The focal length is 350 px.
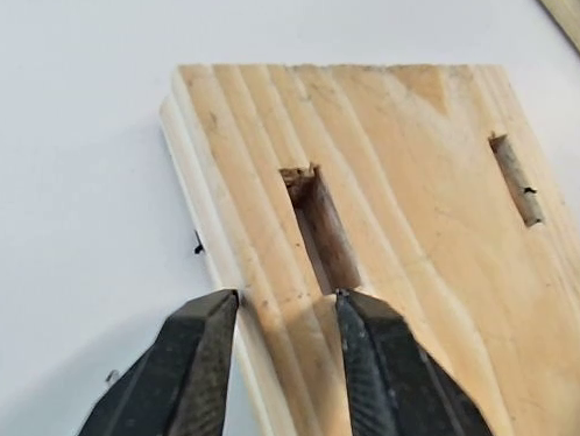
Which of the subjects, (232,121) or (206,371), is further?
(232,121)

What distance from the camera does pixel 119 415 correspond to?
0.053 m

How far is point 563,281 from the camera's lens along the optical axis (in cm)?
13.7

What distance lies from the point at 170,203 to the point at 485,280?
113 millimetres

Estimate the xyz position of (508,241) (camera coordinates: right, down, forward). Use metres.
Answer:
(0.080, 0.009, 0.133)

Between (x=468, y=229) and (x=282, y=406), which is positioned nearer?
(x=282, y=406)

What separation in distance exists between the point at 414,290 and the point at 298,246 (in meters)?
0.041

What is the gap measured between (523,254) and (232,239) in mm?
109

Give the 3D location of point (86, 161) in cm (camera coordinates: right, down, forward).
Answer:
(-6.8, -1.9, 12.0)

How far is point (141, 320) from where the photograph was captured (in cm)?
10.8

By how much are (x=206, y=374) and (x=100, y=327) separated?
0.176 ft

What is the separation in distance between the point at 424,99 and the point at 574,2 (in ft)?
0.709

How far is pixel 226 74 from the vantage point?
0.377ft

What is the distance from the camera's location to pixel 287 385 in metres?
0.085

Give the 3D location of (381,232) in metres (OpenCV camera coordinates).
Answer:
(0.029, 0.005, 0.114)

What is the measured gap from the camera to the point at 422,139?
13.5cm

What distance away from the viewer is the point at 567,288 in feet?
0.447

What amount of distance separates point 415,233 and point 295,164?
46mm

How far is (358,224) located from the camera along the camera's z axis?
0.367 ft

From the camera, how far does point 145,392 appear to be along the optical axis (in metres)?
0.056

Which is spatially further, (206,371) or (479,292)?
(479,292)
